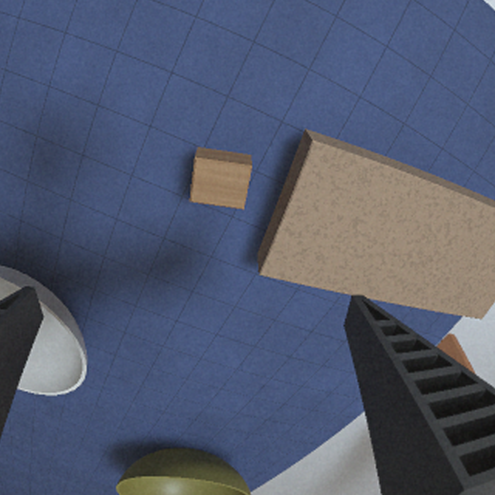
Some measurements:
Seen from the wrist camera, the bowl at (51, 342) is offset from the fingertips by 139 mm to the left.
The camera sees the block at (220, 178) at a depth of 198 mm.
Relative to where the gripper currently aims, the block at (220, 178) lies 9 mm to the right and 7 mm up.
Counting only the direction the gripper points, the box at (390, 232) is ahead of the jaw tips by 92 mm.
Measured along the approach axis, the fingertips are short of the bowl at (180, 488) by 111 mm.
